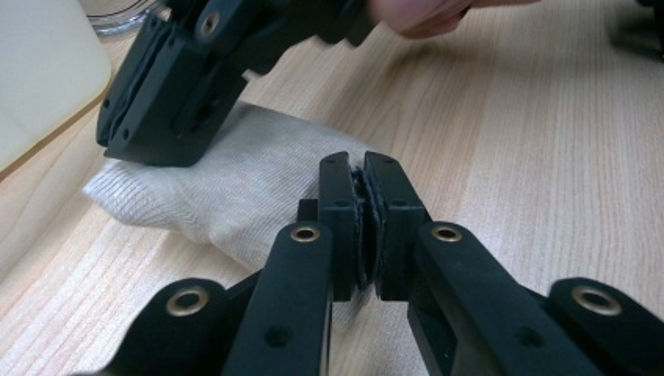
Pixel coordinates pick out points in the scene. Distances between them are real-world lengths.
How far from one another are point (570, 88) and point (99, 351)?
224 mm

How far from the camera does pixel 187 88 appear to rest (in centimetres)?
8.7

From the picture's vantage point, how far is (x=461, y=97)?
0.165 m

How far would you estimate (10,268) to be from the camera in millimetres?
117

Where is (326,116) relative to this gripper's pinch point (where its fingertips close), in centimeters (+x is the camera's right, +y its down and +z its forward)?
(-1.3, -3.5, 4.6)

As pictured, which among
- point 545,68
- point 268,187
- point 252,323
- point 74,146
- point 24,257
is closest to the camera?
point 252,323

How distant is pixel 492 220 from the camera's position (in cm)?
12.8

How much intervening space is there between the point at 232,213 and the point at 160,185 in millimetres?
20

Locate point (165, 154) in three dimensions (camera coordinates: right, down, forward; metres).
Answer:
(-0.044, -0.009, 0.090)

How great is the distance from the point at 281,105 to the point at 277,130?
0.060 meters

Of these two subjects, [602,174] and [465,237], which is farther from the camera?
[602,174]

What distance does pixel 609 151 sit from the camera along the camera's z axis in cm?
14.6

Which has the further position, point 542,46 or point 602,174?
point 542,46

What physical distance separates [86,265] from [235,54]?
0.093m

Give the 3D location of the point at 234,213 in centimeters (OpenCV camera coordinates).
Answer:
(-2.6, 0.7, 8.9)

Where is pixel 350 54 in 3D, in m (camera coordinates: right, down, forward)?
(0.010, -0.072, 0.183)

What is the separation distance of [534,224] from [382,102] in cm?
8.3

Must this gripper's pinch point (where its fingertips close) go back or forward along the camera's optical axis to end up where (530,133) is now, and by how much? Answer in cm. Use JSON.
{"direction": "forward", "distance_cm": 4.0}

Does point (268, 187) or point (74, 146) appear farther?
point (74, 146)

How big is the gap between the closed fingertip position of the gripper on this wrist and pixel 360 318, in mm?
40

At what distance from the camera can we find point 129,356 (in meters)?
0.045

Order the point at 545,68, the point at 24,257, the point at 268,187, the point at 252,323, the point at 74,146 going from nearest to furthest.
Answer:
the point at 252,323
the point at 268,187
the point at 24,257
the point at 74,146
the point at 545,68

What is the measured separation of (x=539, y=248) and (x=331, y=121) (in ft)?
0.321

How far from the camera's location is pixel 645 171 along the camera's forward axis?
0.459ft

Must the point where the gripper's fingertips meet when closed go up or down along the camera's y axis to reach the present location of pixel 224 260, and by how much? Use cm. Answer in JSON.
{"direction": "down", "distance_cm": 2.3}

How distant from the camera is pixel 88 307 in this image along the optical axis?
0.110 m

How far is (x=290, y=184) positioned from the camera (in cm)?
9.5
